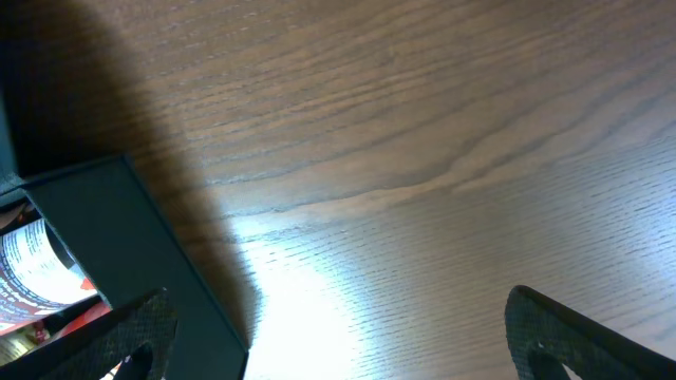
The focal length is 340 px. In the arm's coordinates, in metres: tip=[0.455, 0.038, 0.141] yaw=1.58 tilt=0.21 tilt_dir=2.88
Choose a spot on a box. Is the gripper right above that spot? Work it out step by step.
Box: at (90, 196)
Spot straight below the gripper: (323, 189)
Gap right in the image ≈ -0.128 m
Gap up in the image ≈ 0.008 m (measured parallel to the ground, though from here the point appears below the landing spot)
Image right, in the arm's axes = (cos(yaw), sin(yaw)) = (cos(1.58), sin(1.58)) = (-0.009, 1.000)
Image up, in the arm's axes = (-sin(yaw), cos(yaw)) = (-1.000, -0.009)
Move = gap right * image right + gap up * image up = -0.128 * (-0.009, 1.000) + 0.008 * (-1.000, -0.009) = (-0.007, -0.128) m
New position = tip + move = (0.455, 0.038) + (-0.007, -0.128) = (0.448, -0.090) m
Length of the move = sqrt((-0.007)^2 + (-0.128)^2) = 0.128 m
Lined up (within 0.02 m)? 0.128 >= 0.02, so no
